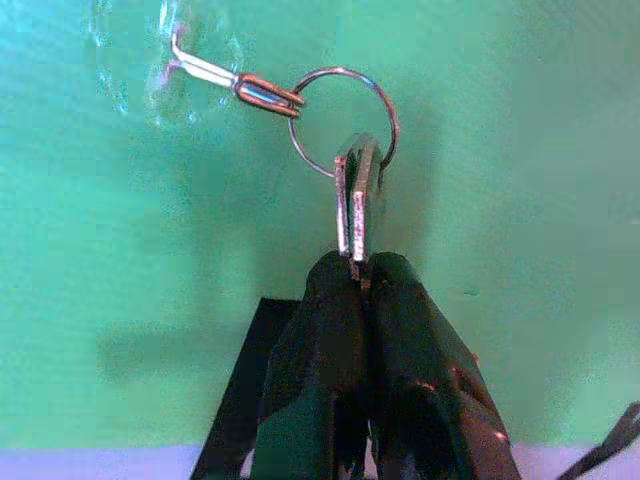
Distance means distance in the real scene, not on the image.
Distance, the spot at pixel (147, 88) to the spot at pixel (153, 72)? Answer: About 0.004 metres
depth of the flat silver keys Answer: About 0.079 metres
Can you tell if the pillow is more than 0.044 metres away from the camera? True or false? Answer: I can't find the pillow in this picture.
